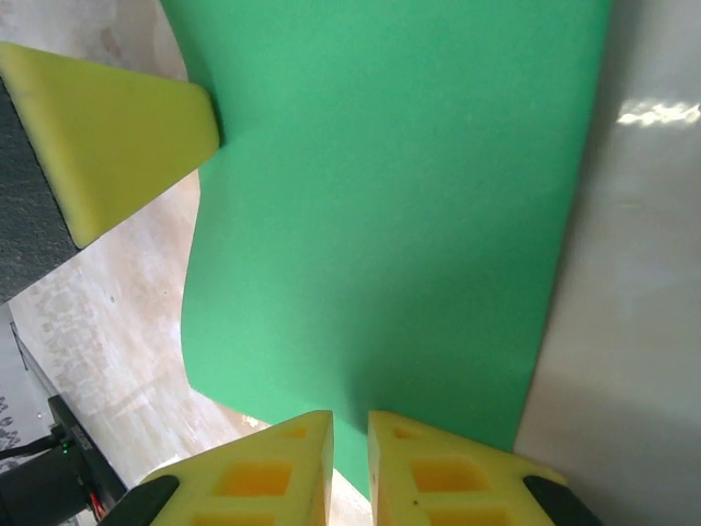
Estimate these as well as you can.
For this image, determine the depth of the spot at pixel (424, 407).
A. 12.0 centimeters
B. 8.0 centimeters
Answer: B
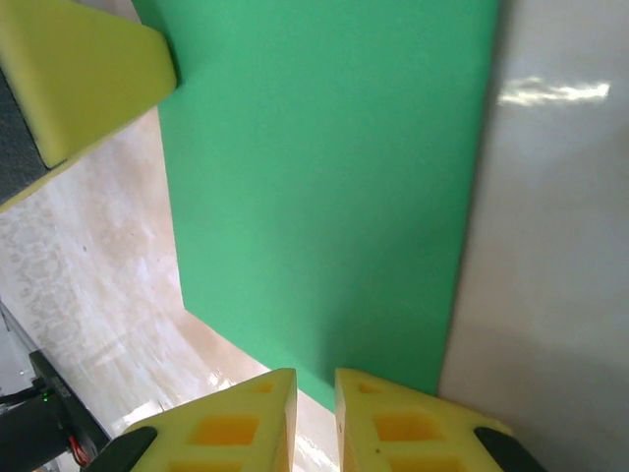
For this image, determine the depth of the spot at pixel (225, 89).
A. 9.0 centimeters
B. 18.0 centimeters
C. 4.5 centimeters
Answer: A
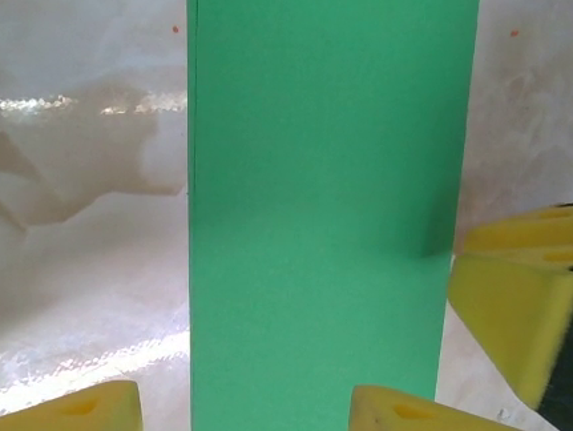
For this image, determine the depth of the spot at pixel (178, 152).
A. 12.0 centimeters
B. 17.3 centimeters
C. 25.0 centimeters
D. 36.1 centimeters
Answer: A
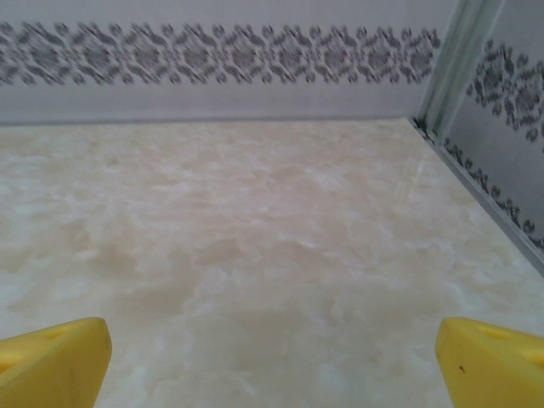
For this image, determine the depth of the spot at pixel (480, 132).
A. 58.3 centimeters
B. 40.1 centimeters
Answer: B
